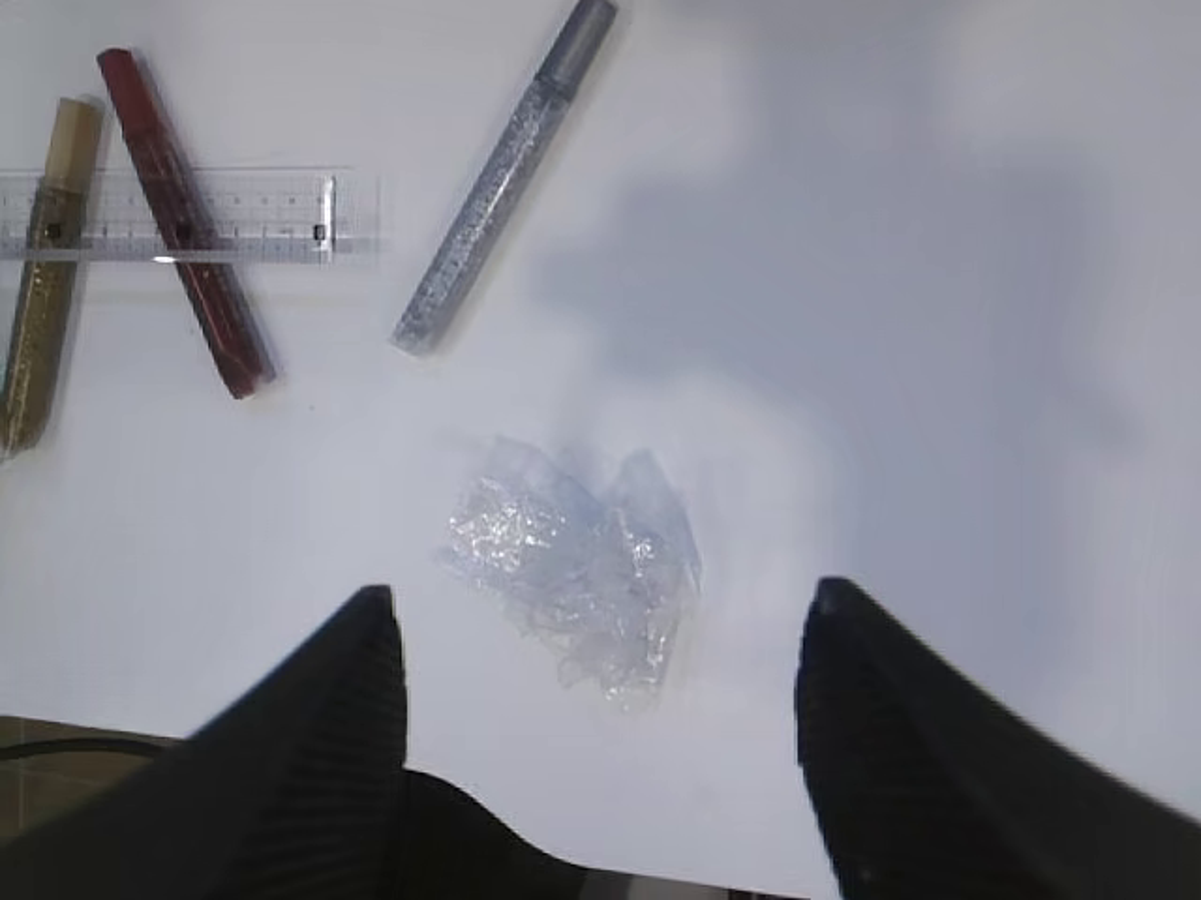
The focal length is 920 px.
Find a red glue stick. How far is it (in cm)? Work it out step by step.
Location: (186, 216)
Edge pixels: (111, 50), (255, 388)
Size in the image = √((255 - 111)² + (388 - 50)²) = 367 px
Real size ≈ 12.8 cm
Depth = focal length · real size / size in the image = 920 · 12.8 / 367 = 32.1 cm
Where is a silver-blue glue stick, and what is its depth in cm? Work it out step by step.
Location: (501, 175)
Edge pixels: (484, 163), (525, 185)
Size in the image = √((525 - 484)² + (185 - 163)²) = 47 px
Real size ≈ 1.5 cm
Depth = focal length · real size / size in the image = 920 · 1.5 / 47 = 29.4 cm
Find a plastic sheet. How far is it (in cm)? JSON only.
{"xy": [580, 555], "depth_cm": 30.4}
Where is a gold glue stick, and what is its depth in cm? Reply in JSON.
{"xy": [44, 272], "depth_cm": 32.6}
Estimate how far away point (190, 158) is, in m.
0.328
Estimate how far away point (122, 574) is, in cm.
33.8
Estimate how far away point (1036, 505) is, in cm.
27.7
